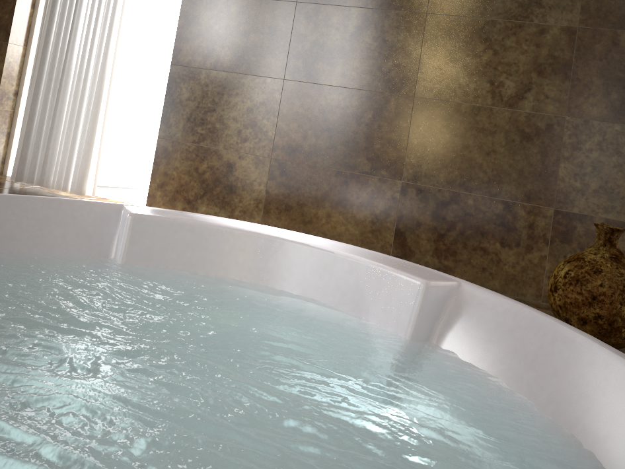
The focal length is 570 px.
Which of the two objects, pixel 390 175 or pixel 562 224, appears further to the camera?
pixel 390 175

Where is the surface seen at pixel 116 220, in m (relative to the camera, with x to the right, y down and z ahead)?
(-0.55, -0.04, 1.65)

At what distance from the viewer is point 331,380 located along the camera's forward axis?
3.60 ft

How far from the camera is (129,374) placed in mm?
982

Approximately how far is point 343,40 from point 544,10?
2.70ft

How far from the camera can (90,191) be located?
2825 mm

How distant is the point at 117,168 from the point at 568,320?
2.86 metres

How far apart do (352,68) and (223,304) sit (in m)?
1.36

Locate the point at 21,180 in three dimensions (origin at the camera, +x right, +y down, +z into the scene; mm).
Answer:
(-1454, -265, 2872)

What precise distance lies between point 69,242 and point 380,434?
1.03 meters

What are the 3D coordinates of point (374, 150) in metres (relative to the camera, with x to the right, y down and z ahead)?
(0.26, -0.35, 2.40)

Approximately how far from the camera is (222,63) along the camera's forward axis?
255 cm

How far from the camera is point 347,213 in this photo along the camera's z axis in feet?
8.11

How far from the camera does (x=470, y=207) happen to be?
2318mm

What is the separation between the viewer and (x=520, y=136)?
222 centimetres

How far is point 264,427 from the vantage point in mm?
897

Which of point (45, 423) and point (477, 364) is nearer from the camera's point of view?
point (45, 423)

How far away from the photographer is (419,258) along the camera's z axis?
7.89 feet

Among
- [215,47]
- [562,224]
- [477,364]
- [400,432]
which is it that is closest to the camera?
[400,432]

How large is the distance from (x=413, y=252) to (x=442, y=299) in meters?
1.02

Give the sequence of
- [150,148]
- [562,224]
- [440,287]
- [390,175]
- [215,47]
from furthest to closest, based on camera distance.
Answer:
[150,148], [215,47], [390,175], [562,224], [440,287]

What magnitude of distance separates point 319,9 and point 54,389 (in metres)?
1.96
